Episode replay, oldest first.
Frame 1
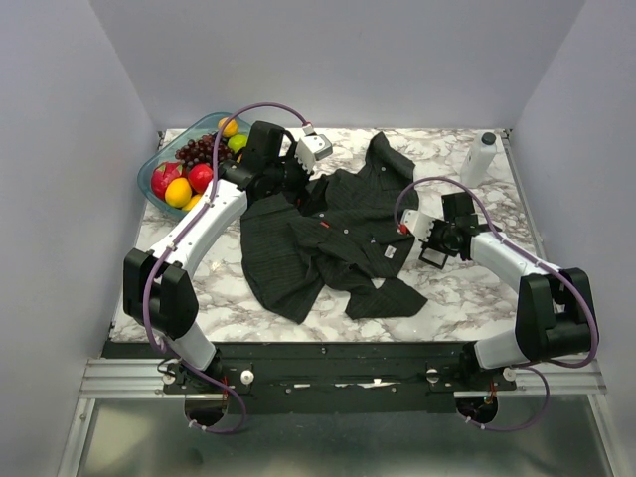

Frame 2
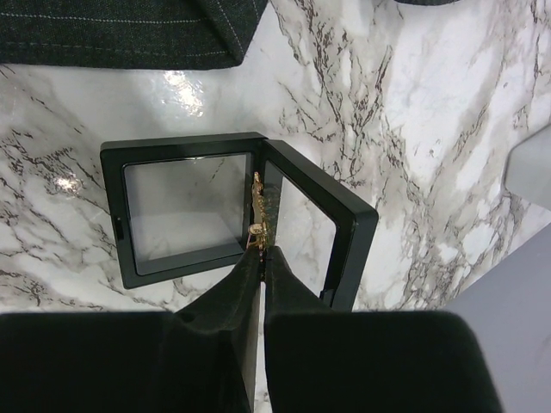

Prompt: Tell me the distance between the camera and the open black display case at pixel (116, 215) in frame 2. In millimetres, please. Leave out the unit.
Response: 138

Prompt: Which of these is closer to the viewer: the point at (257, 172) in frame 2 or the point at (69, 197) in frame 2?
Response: point at (69, 197) in frame 2

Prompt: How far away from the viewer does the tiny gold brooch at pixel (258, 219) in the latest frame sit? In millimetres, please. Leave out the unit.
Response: 153

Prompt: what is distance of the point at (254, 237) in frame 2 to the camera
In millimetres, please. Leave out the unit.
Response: 148

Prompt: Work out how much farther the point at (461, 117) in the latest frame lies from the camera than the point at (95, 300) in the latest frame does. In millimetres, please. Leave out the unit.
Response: 59

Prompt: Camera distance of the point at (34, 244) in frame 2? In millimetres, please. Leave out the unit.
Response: 138

